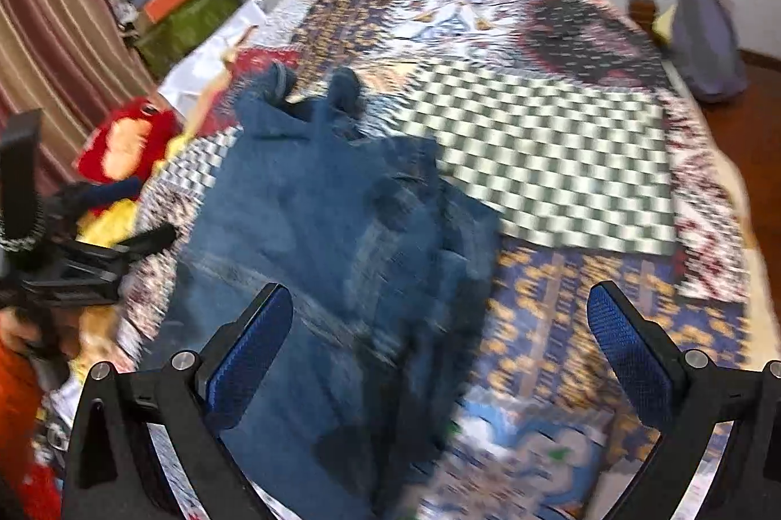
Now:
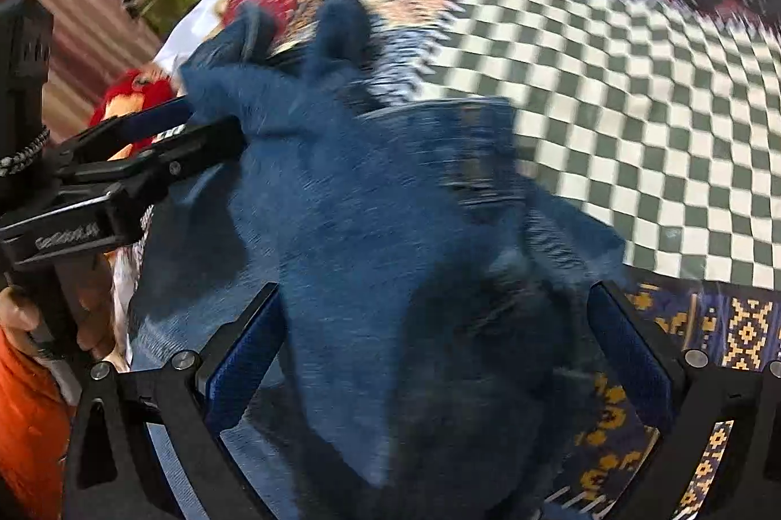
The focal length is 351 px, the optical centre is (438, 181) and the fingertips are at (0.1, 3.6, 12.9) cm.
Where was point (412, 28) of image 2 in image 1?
[385, 95]
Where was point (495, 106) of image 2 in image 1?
[429, 139]
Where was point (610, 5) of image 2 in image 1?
[517, 81]
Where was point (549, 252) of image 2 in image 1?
[456, 223]
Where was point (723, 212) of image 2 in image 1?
[581, 207]
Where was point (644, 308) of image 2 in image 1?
[519, 260]
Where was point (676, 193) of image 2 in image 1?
[547, 197]
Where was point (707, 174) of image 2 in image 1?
[572, 185]
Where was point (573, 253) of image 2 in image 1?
[470, 222]
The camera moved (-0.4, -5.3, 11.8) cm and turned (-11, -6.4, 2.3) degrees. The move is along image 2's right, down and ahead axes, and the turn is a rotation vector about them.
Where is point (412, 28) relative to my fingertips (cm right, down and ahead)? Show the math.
Match in image 1: (385, 95)
Lens distortion: small
Without the rotation = (385, 95) rotated by (11, 6.4, -2.3) degrees = (417, 22)
Disparity in y = 22 - 28 = -6 px, too small to triangulate
Estimated depth ~ 21.6 cm
Right of the camera ~ -1.7 cm
Down from the camera ~ -10.1 cm
Offset = (right, down, depth) - fingertips = (-1.7, -10.1, 21.6) - (0.1, 3.6, 12.9) = (-1.8, -13.7, 8.7) cm
Between the fingers? no
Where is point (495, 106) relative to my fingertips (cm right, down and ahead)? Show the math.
Match in image 1: (429, 139)
Lens distortion: small
Without the rotation = (429, 139) rotated by (11, 6.4, -2.3) degrees = (466, 67)
Disparity in y = 67 - 106 = -39 px
Pixels from centre = 67 - 181 = -114 px
Depth = (focal length * move down - pixels from centre * move ahead) / disparity = (351 * (-5.3) - (-114) * 11.8) / (-39) = (-1860.3 - (-1345.2)) / (-39) = -515.1 / (-39) = 13.2 cm
Right of the camera = (x - centre x) * depth / focal length = (495 - 438) * 13.2 / 351 = 2.1 cm
Down from the camera = (y - centre y) * depth / focal length = (106 - 181) * 13.2 / 351 = -2.8 cm
Offset = (right, down, depth) - fingertips = (2.1, -2.8, 13.2) - (0.1, 3.6, 12.9) = (2.0, -6.4, 0.3) cm
Between the fingers? no
